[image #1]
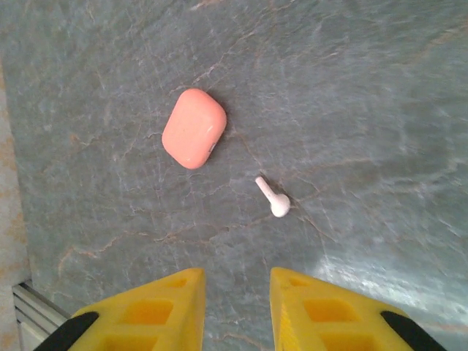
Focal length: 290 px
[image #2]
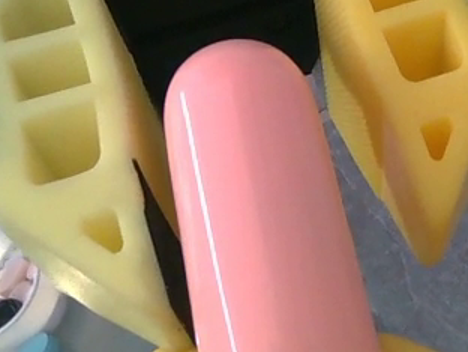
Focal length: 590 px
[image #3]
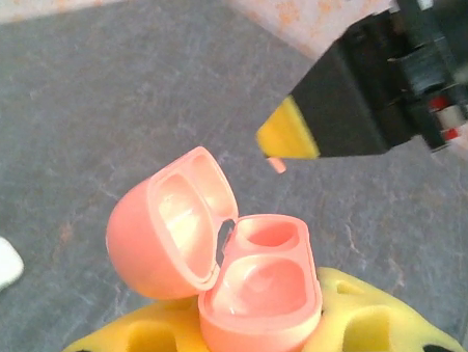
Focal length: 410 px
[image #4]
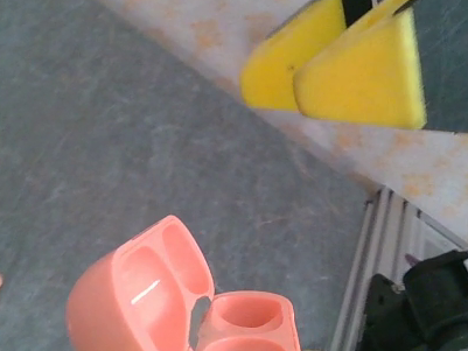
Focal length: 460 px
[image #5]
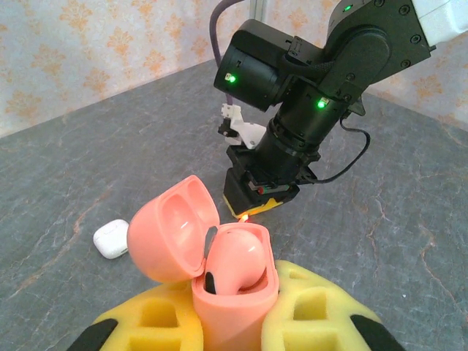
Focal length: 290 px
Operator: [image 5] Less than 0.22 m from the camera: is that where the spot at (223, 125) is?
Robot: no
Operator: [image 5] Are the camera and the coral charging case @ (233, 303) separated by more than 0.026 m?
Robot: yes
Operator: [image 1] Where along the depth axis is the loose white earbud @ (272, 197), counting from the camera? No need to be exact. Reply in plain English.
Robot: Along the camera's viewing axis, the loose white earbud @ (272, 197) is 0.20 m out.
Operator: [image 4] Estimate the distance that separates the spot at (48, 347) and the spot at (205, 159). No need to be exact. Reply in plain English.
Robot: The spot at (48, 347) and the spot at (205, 159) sit about 0.32 m from each other.
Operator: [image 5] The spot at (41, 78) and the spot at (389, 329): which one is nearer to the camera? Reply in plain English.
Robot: Checking the spot at (41, 78) against the spot at (389, 329), the one with less depth is the spot at (389, 329).
